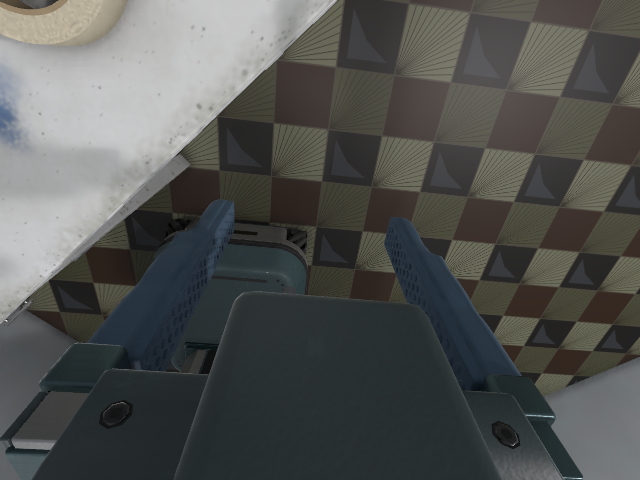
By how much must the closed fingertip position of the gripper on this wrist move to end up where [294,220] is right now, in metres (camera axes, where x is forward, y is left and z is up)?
(0.965, 0.087, 0.061)

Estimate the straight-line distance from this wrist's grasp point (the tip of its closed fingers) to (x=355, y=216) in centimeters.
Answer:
97.3

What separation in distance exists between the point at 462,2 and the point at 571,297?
120.4 centimetres

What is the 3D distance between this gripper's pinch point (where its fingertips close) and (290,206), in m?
0.95

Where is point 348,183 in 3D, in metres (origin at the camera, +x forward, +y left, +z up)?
(1.070, -0.096, 0.191)

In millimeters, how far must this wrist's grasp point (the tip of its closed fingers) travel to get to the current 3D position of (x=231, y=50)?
149

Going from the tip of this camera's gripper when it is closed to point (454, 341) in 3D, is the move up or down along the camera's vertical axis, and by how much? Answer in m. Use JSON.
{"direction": "down", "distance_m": 0.038}

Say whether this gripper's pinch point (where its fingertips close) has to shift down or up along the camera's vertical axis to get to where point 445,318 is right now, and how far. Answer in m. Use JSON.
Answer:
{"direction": "down", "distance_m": 0.034}

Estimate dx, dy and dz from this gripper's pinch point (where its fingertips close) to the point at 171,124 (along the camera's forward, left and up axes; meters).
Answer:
(0.079, 0.112, 0.081)

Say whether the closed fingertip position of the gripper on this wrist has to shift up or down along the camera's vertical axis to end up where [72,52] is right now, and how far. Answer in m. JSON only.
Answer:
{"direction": "up", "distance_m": 0.123}

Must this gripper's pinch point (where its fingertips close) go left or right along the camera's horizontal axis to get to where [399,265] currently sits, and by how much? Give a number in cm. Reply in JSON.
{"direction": "right", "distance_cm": 4.1}

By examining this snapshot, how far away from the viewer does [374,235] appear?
1168mm

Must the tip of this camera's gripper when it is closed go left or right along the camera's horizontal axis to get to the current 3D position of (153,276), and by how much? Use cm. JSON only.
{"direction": "left", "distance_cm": 4.8}

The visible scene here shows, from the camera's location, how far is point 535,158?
1039 mm

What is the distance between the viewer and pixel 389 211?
1122 millimetres

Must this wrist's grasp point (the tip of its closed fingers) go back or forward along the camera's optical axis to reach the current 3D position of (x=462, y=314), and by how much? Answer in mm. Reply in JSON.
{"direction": "back", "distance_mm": 67}

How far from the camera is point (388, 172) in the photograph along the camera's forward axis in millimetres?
1053

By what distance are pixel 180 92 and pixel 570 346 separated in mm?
1864

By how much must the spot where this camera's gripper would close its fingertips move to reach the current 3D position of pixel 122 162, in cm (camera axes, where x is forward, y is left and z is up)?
(9.3, 15.9, 5.5)

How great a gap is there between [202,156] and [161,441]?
3.523 feet
